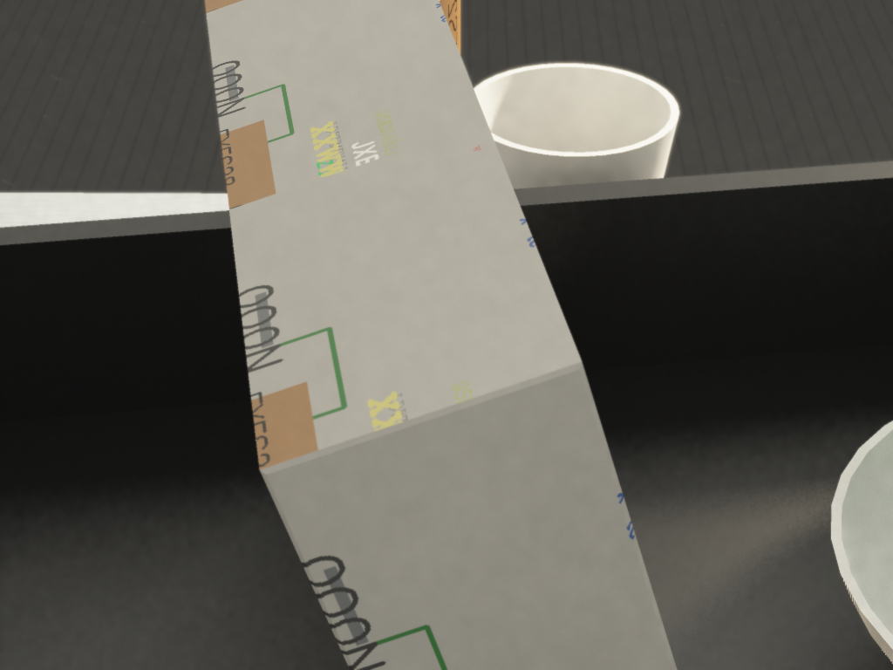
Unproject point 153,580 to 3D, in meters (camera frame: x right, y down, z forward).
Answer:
(-0.093, 0.078, 0.588)

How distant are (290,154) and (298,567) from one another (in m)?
0.23

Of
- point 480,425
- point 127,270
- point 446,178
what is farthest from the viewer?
point 127,270

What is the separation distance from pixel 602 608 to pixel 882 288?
1.273ft

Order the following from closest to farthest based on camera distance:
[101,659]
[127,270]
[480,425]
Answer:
1. [480,425]
2. [101,659]
3. [127,270]

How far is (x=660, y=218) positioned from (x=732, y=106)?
217.5 centimetres

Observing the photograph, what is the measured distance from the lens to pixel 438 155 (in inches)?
14.74

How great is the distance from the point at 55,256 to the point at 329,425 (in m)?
0.34

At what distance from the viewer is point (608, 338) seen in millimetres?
683

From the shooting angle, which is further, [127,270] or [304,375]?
[127,270]

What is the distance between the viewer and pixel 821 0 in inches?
123.46

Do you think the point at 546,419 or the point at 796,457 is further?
the point at 796,457

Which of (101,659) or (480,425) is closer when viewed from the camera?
(480,425)

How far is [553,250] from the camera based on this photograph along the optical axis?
65.9 cm

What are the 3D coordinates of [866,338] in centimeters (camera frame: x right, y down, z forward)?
(15.9, 0.1, 70.2)

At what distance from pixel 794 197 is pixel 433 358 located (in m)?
0.37

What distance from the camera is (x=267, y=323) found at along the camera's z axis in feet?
1.12

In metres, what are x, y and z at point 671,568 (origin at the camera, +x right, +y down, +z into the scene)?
(0.072, 0.075, 0.593)

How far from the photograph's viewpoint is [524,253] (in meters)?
0.34

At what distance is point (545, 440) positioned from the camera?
0.31m

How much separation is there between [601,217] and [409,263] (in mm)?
318

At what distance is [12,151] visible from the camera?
2.66 meters

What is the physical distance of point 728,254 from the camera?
67.2 cm
